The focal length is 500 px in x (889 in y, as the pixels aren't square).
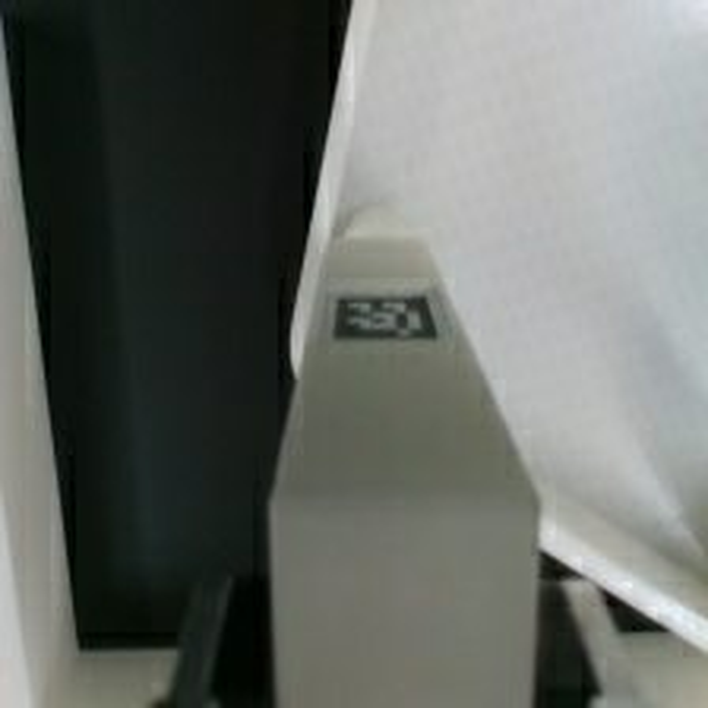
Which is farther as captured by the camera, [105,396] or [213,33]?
[105,396]

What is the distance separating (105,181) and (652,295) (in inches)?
8.22

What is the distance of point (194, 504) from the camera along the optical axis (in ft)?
0.693

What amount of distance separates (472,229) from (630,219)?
0.057m

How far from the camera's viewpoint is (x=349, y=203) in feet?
0.617

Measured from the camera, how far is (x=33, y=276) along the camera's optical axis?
0.652 ft

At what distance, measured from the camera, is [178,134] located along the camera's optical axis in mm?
188

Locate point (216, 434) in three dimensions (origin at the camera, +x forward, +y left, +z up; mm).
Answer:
(206, 59, -20)

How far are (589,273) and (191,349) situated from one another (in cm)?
15.5

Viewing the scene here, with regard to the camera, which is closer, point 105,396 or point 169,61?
point 169,61

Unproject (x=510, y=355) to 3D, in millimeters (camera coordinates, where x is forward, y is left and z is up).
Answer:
(194, -59, -2)

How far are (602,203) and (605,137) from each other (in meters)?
0.013

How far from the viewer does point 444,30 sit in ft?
0.582

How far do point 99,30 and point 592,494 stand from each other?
0.701 ft

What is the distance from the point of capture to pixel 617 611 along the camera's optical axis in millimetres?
209

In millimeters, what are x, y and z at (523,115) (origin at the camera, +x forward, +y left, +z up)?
(181, -59, 47)

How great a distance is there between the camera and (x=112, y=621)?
0.221 m

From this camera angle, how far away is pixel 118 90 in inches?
7.35

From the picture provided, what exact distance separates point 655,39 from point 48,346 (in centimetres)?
23.9

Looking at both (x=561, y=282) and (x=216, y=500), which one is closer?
(x=561, y=282)

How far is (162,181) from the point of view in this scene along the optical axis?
19.1 centimetres
